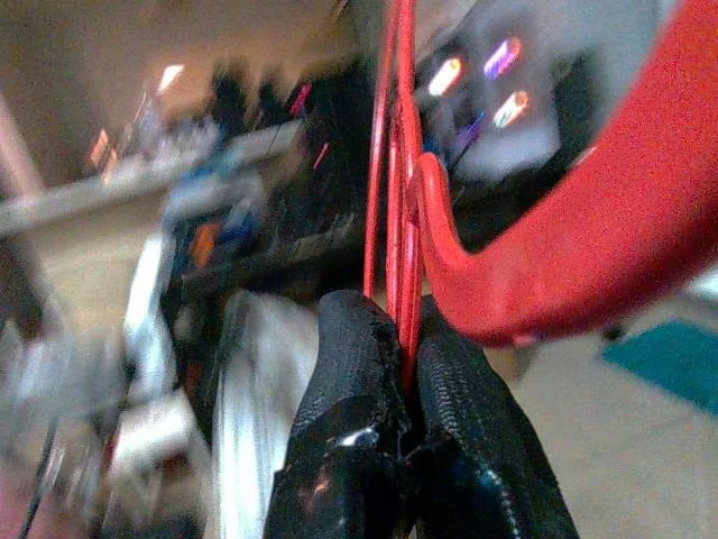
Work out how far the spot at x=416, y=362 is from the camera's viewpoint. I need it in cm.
7.3 centimeters
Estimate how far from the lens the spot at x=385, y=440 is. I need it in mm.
61 millimeters
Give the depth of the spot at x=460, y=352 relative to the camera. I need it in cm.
7.1 centimeters
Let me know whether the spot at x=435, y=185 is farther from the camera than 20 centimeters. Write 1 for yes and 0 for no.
0
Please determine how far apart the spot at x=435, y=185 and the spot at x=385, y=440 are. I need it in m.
0.040 meters
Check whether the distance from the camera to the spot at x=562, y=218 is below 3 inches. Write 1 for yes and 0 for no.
1
